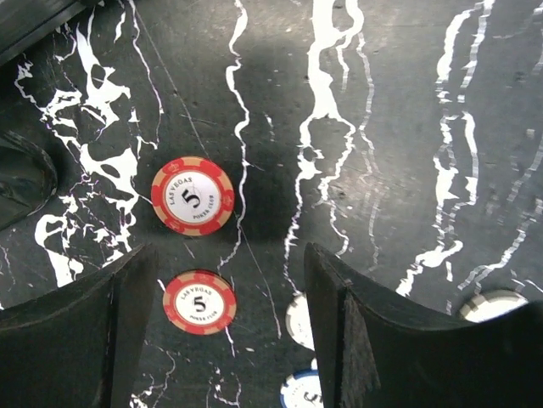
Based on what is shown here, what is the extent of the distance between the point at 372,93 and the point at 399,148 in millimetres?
28

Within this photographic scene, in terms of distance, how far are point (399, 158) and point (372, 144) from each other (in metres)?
0.014

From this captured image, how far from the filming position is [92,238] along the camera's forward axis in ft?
0.604

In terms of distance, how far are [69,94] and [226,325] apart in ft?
0.463

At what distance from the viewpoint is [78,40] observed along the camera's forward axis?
151 mm

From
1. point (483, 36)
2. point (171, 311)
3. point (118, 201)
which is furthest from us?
point (171, 311)

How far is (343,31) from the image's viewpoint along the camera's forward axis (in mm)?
153

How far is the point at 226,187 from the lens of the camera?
0.569 ft

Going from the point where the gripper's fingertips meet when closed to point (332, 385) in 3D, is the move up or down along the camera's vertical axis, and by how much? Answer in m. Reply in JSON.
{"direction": "down", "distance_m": 0.031}

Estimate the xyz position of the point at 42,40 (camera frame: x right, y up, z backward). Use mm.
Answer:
(-98, 70, -151)

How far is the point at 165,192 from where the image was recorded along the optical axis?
6.84 inches

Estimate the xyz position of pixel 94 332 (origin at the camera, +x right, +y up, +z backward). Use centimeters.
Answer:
(-4.2, -3.0, -8.4)

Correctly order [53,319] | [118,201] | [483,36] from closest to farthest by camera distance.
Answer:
1. [53,319]
2. [483,36]
3. [118,201]

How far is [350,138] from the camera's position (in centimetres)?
16.9

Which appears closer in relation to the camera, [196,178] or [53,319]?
[53,319]

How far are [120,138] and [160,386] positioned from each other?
6.03 inches

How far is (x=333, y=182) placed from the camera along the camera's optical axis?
0.176 meters

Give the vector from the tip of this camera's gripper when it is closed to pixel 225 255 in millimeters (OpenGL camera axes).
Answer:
(-7, -7, -41)

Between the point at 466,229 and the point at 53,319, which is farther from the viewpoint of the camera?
the point at 466,229

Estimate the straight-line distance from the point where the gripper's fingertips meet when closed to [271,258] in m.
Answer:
0.046

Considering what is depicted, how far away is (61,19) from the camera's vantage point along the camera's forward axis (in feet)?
0.444

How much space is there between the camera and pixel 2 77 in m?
0.155

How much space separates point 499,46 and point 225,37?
11.3cm

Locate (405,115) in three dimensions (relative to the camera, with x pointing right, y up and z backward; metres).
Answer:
(0.058, 0.039, -0.166)

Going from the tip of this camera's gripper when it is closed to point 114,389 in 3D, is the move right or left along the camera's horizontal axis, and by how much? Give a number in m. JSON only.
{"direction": "left", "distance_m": 0.025}

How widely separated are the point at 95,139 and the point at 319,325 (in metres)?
0.128

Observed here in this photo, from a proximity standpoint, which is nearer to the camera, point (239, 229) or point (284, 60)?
point (284, 60)
